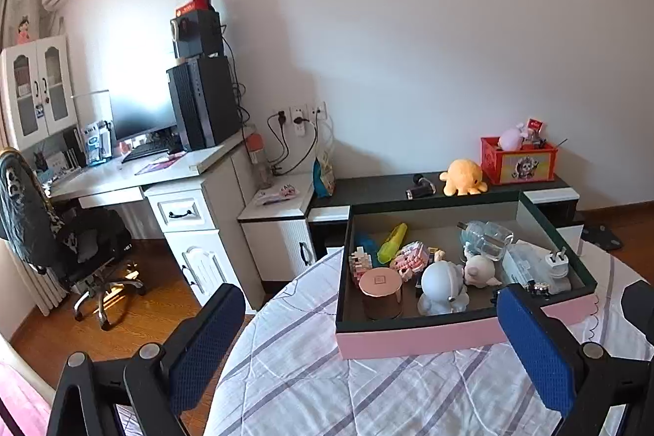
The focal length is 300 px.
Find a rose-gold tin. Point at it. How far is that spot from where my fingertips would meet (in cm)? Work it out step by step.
Where the fingertips would meet: at (368, 276), depth ≈ 13.1 cm
Rose-gold tin: at (380, 293), depth ≈ 29.7 cm
Forward = object depth - fingertip depth = 29.7 - 13.1 = 16.6 cm
Right of the fingertips ≈ 1.2 cm
Down from the fingertips ≈ 6.2 cm
Straight-line distance = sqrt(forward^2 + right^2 + down^2) = sqrt(16.6^2 + 1.2^2 + 6.2^2) = 17.8 cm
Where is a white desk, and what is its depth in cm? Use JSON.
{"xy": [177, 189], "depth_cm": 94.0}
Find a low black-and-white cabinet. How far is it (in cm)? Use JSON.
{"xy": [375, 189], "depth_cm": 135.4}
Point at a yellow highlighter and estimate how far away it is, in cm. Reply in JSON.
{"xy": [393, 242], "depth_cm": 40.9}
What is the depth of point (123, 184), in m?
0.940
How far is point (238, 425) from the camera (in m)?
0.206
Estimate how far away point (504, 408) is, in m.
0.206
